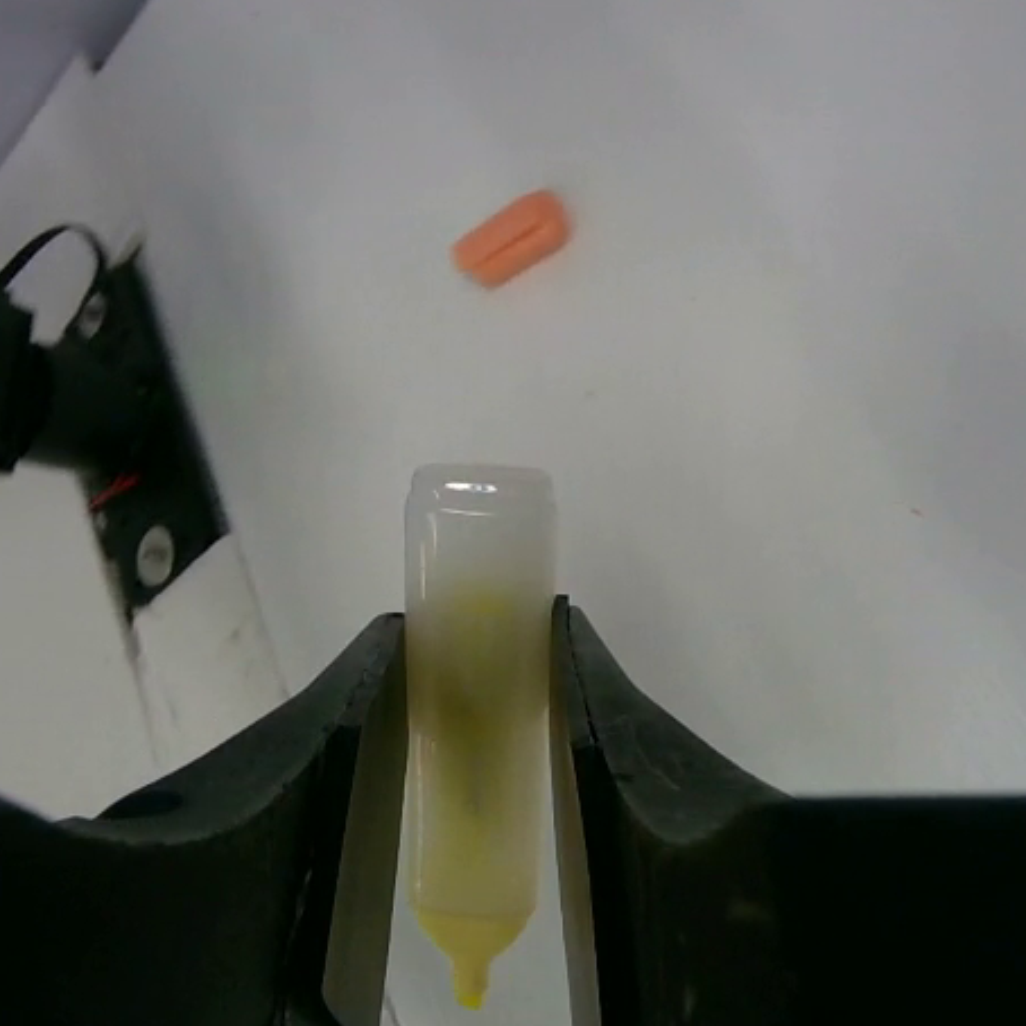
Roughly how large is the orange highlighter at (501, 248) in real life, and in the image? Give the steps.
Real size ≈ 4.4 cm
Edge pixels: (466, 272), (563, 207)
Size in the image = √((563 − 466)² + (272 − 207)²) = 117 px
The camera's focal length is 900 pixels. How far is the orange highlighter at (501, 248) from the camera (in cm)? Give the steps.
Depth = focal length × real size / size in the image = 900 × 4.4 / 117 = 33.8 cm
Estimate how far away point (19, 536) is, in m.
0.556
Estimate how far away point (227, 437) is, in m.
0.444
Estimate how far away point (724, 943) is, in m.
0.040
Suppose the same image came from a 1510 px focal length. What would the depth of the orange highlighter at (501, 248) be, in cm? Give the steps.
Depth = focal length × real size / size in the image = 1510 × 4.4 / 117 = 56.8 cm
